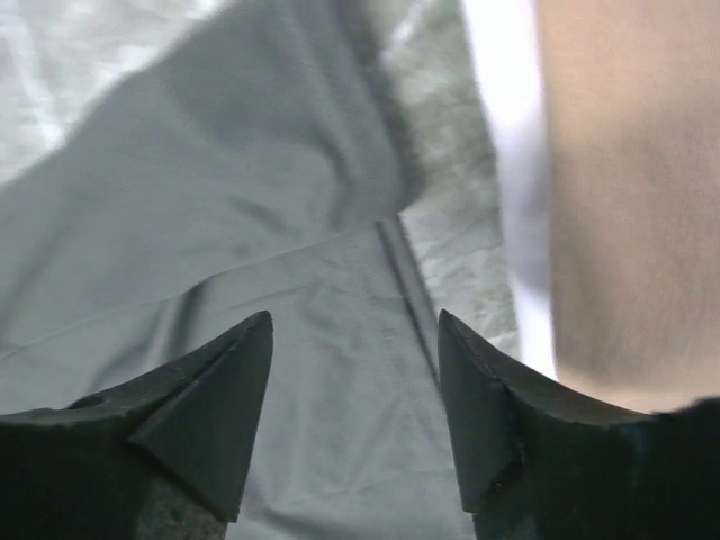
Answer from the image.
**Which way should the end effector shift to line up with the cloth seen at column 221, row 191, left or right?
A) right
B) left**
B)

**Depth reading at the cloth seen at column 221, row 191?
A) 20.4 cm
B) 11.0 cm
C) 37.7 cm
D) 69.7 cm**
A)

